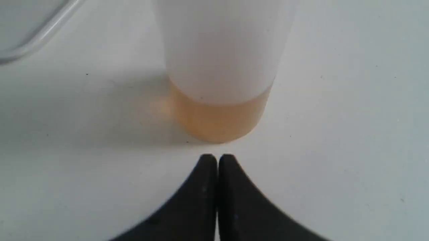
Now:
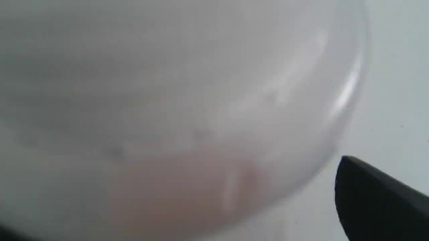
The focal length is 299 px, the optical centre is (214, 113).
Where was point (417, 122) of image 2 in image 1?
[390, 73]
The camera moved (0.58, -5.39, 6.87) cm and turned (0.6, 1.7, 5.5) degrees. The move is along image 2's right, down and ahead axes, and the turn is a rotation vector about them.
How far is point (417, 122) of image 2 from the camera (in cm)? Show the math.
Match in image 1: (390, 73)
Lens distortion: small
Without the rotation = (390, 73) rotated by (-0.6, -1.7, -5.5) degrees = (374, 61)
Shift in y = 61 - 122 = -61 px
Pixels from centre = 61 - 113 = -52 px
Depth = (focal length * move down - pixels from centre * move ahead) / shift = (299 * (-5.39) - (-52) * 6.87) / (-61) = (-1611.61 - (-357.24)) / (-61) = -1254.37 / (-61) = 20.6 cm
